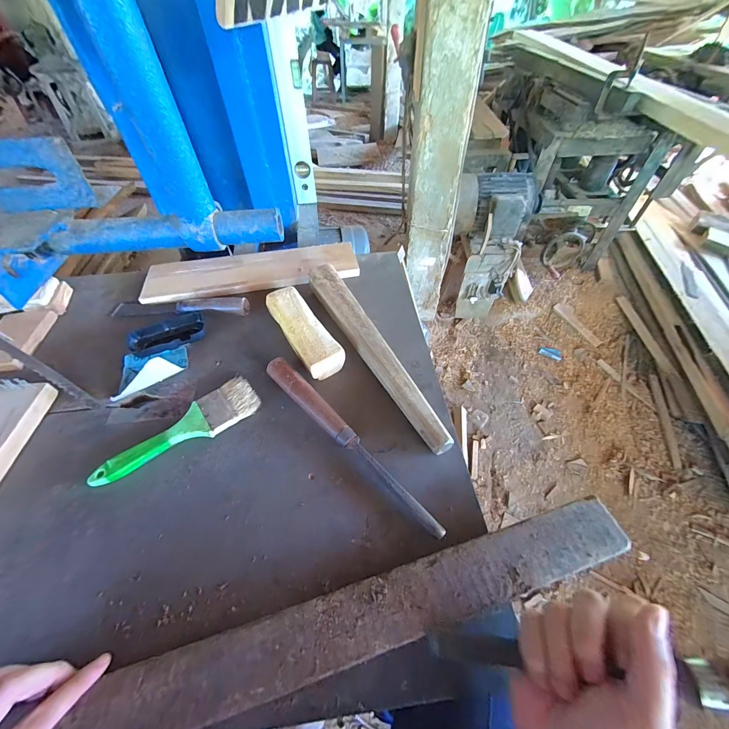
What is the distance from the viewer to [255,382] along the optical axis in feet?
1.461

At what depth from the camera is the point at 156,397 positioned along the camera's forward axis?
1.438 feet

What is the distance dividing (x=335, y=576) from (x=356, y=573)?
20 millimetres

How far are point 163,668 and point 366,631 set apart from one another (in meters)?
0.167

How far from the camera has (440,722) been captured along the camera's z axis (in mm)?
404

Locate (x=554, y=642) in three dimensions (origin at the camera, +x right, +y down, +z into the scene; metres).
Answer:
(0.133, 0.194, 0.219)

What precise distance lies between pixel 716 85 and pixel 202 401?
6.647 ft

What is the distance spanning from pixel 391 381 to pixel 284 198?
1.737ft

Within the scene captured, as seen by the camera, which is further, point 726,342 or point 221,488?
point 726,342

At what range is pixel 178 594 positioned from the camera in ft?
0.972

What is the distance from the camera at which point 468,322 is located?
1538 mm

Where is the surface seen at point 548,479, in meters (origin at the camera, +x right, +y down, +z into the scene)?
(0.641, 0.398, 1.090)

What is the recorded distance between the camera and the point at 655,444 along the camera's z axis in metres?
1.145

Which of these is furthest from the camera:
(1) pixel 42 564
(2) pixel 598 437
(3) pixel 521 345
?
(3) pixel 521 345

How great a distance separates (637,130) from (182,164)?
1675mm

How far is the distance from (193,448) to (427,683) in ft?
1.084

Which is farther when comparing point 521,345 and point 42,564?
point 521,345

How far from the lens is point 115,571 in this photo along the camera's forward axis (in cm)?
30.8

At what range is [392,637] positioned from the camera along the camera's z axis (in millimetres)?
264

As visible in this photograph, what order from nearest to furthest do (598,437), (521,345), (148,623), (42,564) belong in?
(148,623), (42,564), (598,437), (521,345)

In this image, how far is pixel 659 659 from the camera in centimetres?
19.0

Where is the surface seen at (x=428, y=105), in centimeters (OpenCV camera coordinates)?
(16.7, -67.8, 82.2)

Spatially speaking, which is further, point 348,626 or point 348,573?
point 348,573
